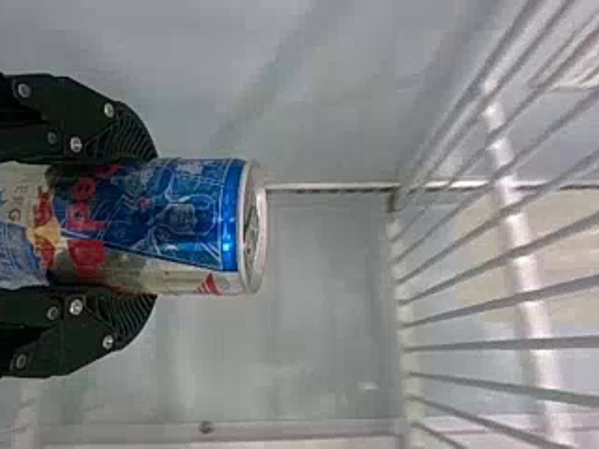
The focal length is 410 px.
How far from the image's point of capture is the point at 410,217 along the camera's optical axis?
0.320 metres

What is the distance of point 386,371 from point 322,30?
0.859 ft

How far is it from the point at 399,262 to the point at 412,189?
0.197 feet

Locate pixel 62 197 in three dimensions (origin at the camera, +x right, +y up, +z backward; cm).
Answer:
(-8.6, 1.0, -14.4)

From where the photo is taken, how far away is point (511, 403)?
0.332 meters

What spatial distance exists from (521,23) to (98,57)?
0.580 feet

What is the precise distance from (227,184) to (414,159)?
0.189m

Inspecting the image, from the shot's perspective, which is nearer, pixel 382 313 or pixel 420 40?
pixel 420 40

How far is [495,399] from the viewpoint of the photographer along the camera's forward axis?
332mm

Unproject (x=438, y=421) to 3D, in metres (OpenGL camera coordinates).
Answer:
(0.102, -0.145, -0.300)

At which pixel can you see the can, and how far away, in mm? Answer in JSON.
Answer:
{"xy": [176, 212], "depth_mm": 140}

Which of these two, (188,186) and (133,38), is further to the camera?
(133,38)

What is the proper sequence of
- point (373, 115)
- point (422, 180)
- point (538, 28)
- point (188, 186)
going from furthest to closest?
point (422, 180) → point (373, 115) → point (538, 28) → point (188, 186)

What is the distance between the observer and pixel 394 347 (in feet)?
1.096

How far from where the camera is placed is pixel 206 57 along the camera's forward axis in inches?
7.22

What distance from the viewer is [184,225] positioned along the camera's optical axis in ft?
0.454

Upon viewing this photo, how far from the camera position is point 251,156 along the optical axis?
0.281 m

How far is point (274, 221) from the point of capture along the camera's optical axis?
0.354 meters
